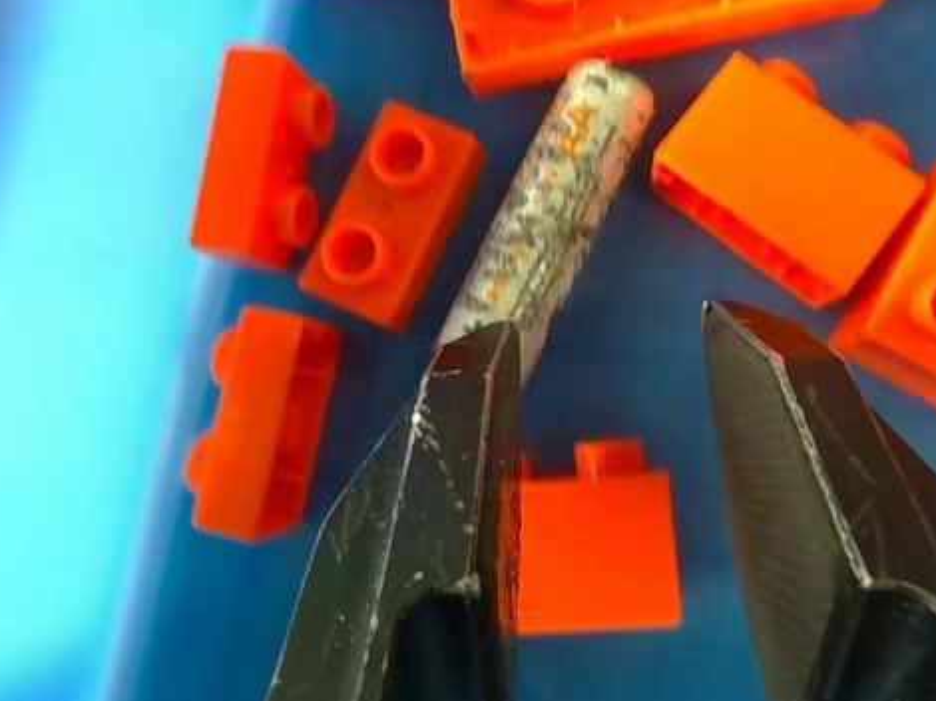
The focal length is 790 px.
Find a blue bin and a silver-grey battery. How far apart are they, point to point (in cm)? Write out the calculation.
Blue bin: pixel (88, 634), depth ≈ 10.4 cm
Silver-grey battery: pixel (544, 230), depth ≈ 10.8 cm
Difference across the image ≈ 8.2 cm
Depth difference = 10.8 − 10.4 = 0.4 cm
Distance = √(difference across the image² + depth difference²) = √(8.2² + 0.4²) = 8.2 cm
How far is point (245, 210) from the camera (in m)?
0.11
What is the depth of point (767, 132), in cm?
10.4
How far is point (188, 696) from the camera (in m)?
0.11
